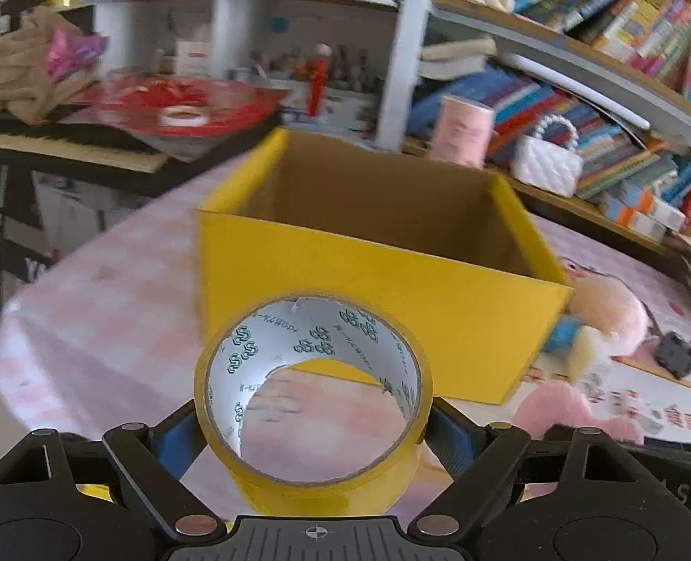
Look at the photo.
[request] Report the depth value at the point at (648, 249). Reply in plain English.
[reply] I'd estimate 66.8 centimeters.
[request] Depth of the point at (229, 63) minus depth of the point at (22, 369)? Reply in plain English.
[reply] 51.4 centimeters more distance.
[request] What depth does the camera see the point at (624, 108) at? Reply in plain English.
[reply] 60.5 centimeters.
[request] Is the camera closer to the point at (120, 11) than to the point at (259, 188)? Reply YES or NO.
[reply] NO
